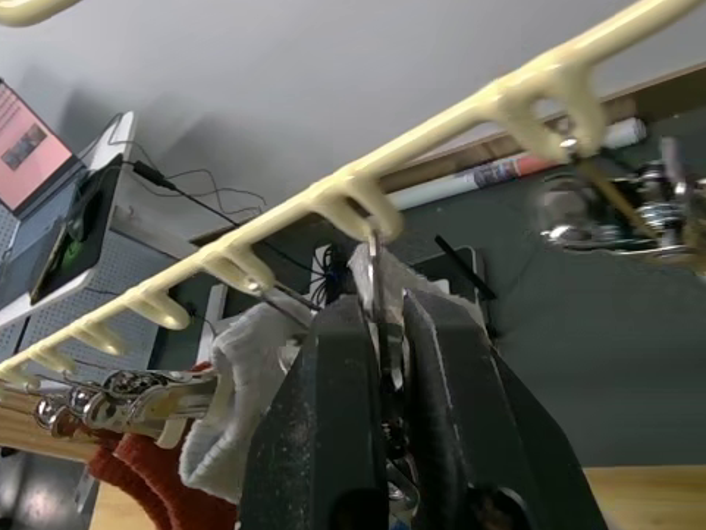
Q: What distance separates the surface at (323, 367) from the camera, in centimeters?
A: Approx. 7.2 cm
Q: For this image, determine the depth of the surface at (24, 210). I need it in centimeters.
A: Approx. 125.5 cm
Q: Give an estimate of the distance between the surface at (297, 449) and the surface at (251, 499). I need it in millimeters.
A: Approx. 7 mm
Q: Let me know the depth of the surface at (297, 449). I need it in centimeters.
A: Approx. 6.4 cm
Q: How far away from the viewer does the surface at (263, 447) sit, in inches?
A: Approx. 2.7 in
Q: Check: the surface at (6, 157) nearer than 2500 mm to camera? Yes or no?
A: Yes
